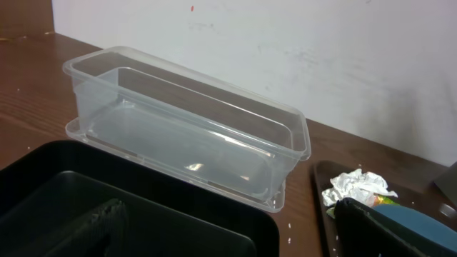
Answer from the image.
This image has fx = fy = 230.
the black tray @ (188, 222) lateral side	left
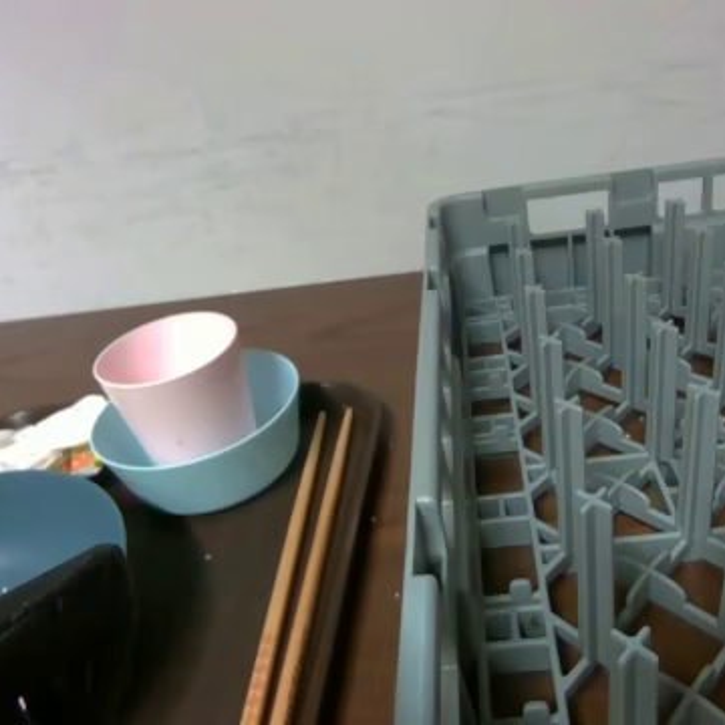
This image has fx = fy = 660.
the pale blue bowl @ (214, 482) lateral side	left
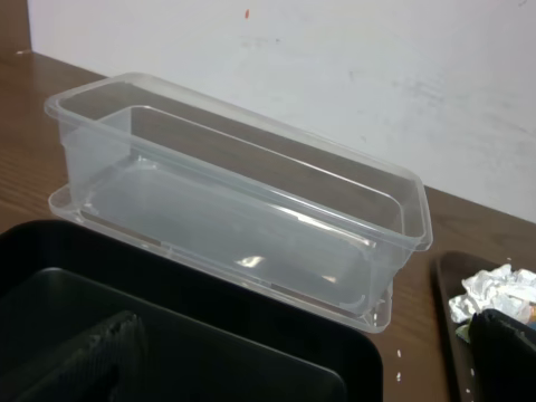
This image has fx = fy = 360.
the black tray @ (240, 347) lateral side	left
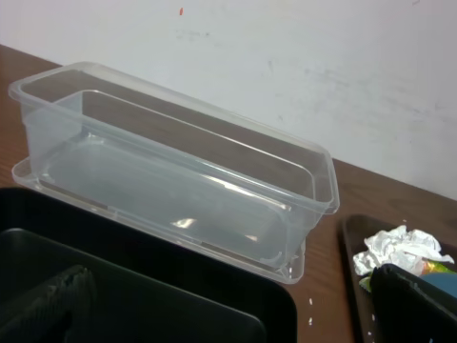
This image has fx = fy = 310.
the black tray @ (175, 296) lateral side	left
